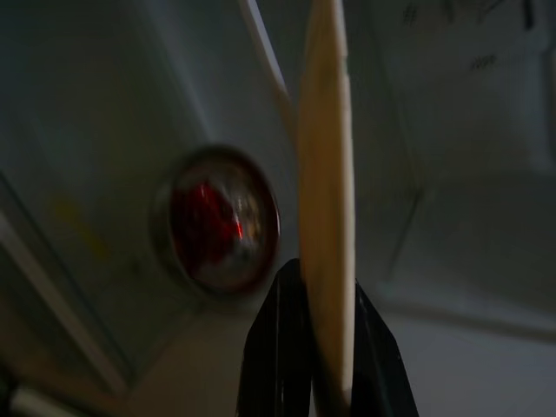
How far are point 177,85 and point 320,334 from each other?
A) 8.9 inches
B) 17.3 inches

B

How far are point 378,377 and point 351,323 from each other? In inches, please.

0.4 inches

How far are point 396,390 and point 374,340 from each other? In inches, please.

0.4 inches

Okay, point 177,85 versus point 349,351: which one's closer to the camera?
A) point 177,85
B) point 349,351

B

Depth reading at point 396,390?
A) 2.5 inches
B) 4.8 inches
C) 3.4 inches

A

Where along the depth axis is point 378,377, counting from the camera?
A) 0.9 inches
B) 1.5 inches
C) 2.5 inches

C

